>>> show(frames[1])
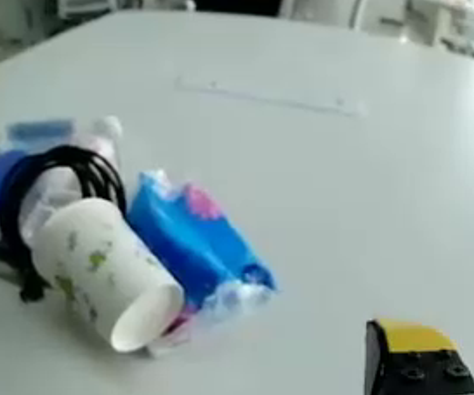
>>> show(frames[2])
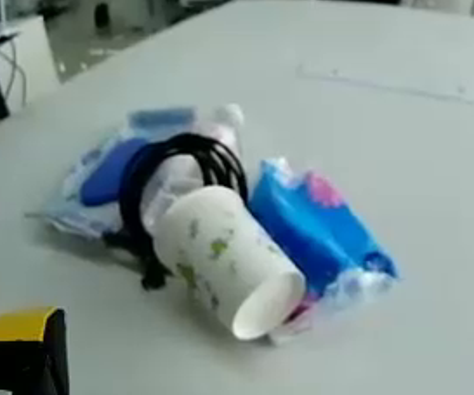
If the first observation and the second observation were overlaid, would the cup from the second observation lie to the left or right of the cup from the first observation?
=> right
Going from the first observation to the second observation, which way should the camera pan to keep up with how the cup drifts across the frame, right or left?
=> right
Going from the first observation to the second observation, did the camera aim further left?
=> yes
